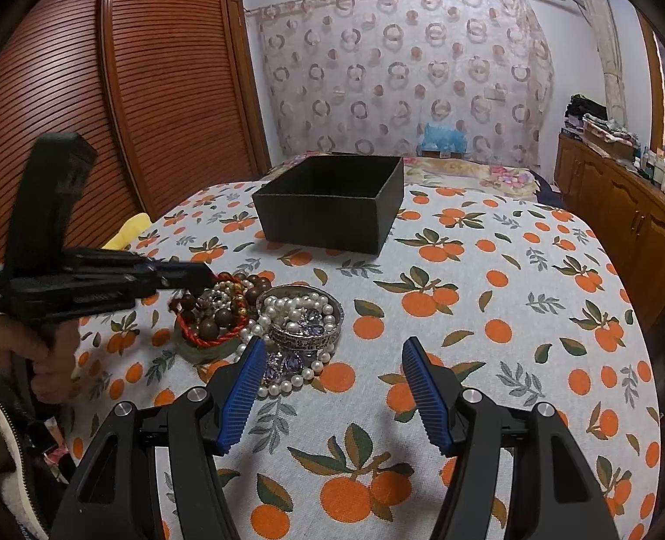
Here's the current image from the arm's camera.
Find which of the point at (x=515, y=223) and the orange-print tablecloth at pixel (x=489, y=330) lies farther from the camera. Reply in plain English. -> Between the orange-print tablecloth at pixel (x=489, y=330) and the point at (x=515, y=223), the one that lies farther from the camera is the point at (x=515, y=223).
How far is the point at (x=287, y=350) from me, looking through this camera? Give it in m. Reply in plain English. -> The camera is separated from the point at (x=287, y=350) by 0.158 metres.
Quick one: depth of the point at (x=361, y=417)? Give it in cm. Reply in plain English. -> The depth of the point at (x=361, y=417) is 13.3 centimetres.
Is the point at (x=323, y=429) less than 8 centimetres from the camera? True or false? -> false
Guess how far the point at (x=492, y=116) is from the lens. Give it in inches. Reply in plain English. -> Looking through the camera, the point at (x=492, y=116) is about 58.8 inches away.
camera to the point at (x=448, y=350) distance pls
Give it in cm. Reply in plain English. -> The distance from the camera to the point at (x=448, y=350) is 15.7 centimetres.
